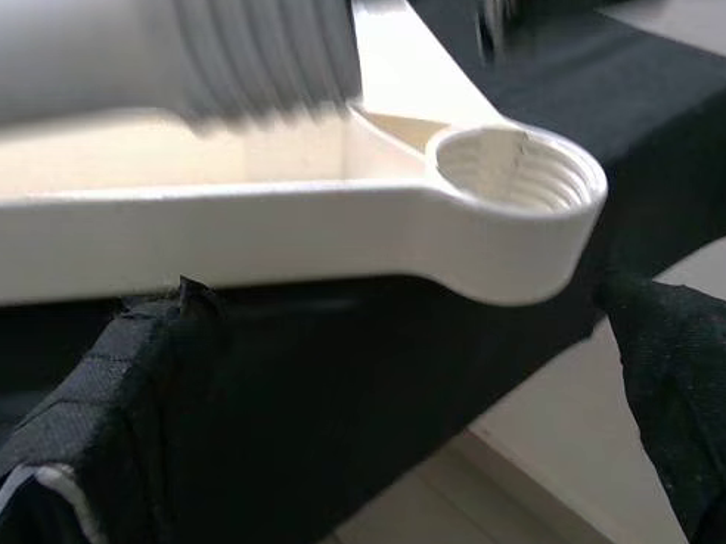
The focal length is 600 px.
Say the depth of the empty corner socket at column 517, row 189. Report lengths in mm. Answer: The depth is 222 millimetres.
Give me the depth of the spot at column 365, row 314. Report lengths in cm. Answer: 19.9 centimetres, roughly.
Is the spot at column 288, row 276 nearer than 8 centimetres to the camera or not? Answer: No.
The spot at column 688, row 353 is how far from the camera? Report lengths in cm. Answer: The depth is 7.8 centimetres.
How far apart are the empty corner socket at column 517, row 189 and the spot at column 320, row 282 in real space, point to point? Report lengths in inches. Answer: About 3.2 inches, straight-line.
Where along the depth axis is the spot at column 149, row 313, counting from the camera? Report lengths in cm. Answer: Around 8.5 centimetres.
